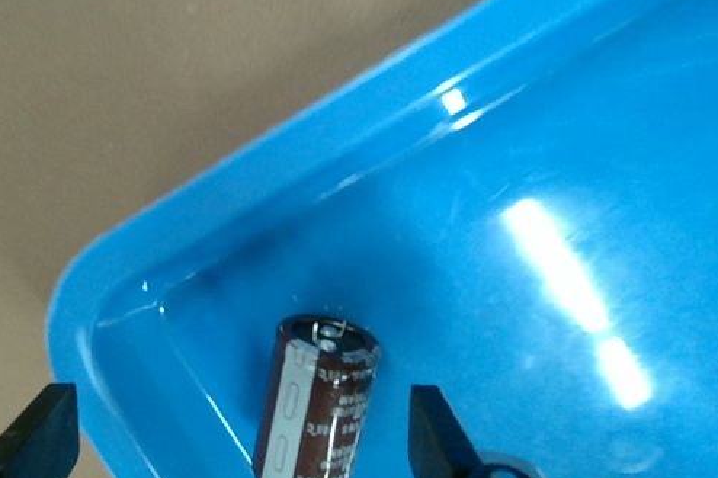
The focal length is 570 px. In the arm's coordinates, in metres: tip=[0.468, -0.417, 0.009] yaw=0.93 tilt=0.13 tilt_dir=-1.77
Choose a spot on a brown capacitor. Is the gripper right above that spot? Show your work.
Brown capacitor: pixel (320, 410)
Spot straight below the gripper: (253, 387)
Error right in the image ≈ 0.023 m
Error up in the image ≈ 0.010 m (measured parallel to the ground, though from here the point appears below the landing spot)
Image right, in the arm's axes = (cos(yaw), sin(yaw)) = (cos(0.93), sin(0.93)) = (0.598, 0.802)
Image up, in the arm's axes = (-sin(yaw), cos(yaw)) = (-0.802, 0.598)
Move = error right × image right + error up × image up = 0.023 × (0.598, 0.802) + 0.010 × (-0.802, 0.598) = (0.006, 0.024) m
Target = tip + move = (0.468, -0.417) + (0.006, 0.024) = (0.474, -0.393) m
Distance to move = √(0.006² + 0.024²) = 0.025 m
Lined up (within 0.02 m)? 0.025 ≥ 0.02, so no
